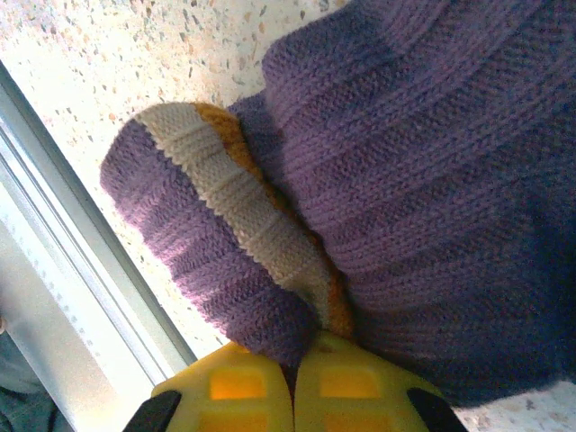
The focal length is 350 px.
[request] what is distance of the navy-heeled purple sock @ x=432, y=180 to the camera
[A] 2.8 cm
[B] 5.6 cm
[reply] [B] 5.6 cm
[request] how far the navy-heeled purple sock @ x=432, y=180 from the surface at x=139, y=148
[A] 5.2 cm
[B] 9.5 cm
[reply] [A] 5.2 cm
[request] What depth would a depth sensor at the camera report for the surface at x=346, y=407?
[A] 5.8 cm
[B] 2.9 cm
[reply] [A] 5.8 cm
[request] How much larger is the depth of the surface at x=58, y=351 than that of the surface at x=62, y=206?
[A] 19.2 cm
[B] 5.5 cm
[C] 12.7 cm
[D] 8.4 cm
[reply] [A] 19.2 cm
